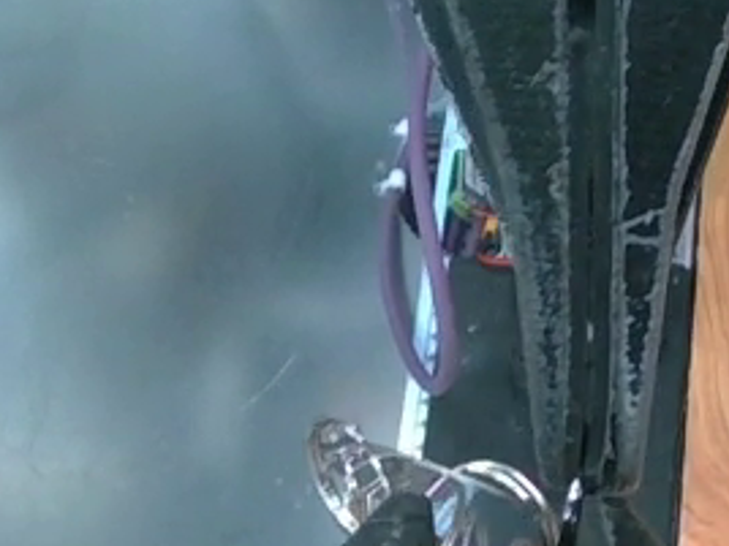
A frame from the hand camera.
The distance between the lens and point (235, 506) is 56 cm.
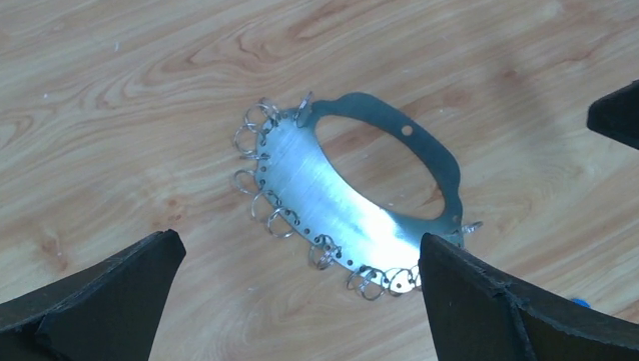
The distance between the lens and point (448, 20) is 35 cm.
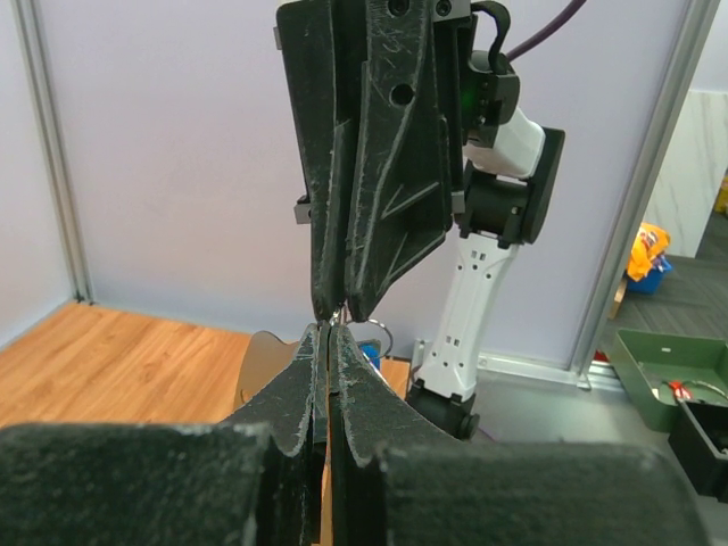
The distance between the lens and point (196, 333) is 92 cm.
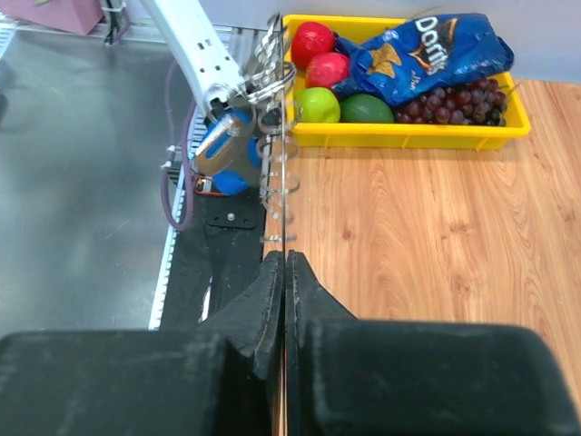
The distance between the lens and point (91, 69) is 65 cm.
